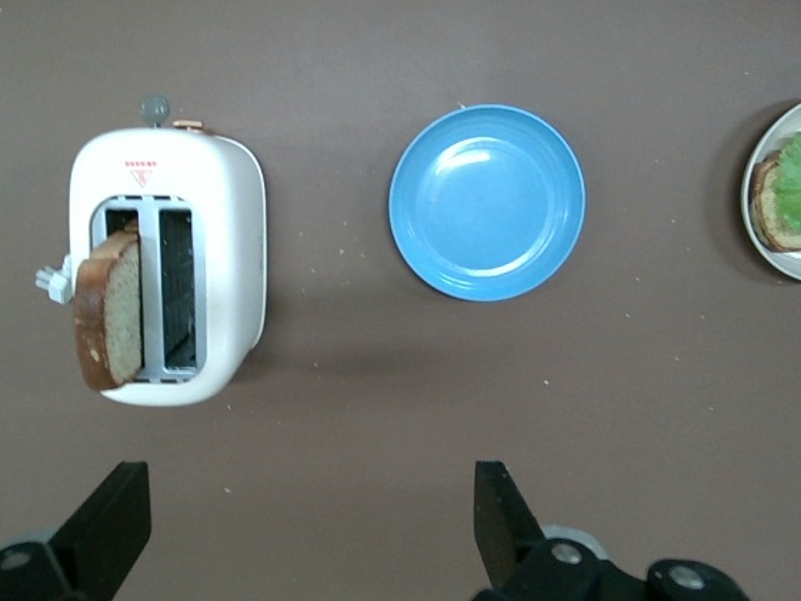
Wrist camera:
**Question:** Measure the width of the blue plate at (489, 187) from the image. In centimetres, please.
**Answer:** 19.6 cm

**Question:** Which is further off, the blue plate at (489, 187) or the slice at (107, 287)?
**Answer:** the blue plate

